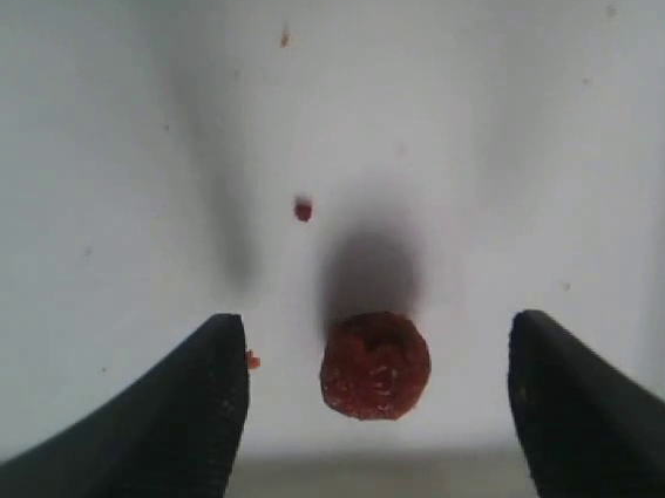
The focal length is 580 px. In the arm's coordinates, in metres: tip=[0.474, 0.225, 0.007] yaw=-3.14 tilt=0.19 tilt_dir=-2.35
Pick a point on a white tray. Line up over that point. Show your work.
White tray: pixel (517, 110)
Going straight down, the gripper lands at: (375, 340)
Gap right in the image ≈ 0.036 m
Gap up in the image ≈ 0.050 m
Image right, in the arm's axes = (cos(yaw), sin(yaw)) = (cos(-3.14), sin(-3.14)) = (-1.000, -0.002)
Image up, in the arm's axes = (-sin(yaw), cos(yaw)) = (0.002, -1.000)
Move = gap right × image right + gap up × image up = 0.036 × (-1.000, -0.002) + 0.050 × (0.002, -1.000) = (-0.036, -0.050) m
Goal = tip + move = (0.474, 0.225) + (-0.036, -0.050) = (0.438, 0.175) m
Distance to move = √((-0.036)² + (-0.050)²) = 0.062 m
Lined up already (within 0.02 m)? 0.062 ≥ 0.02, so no
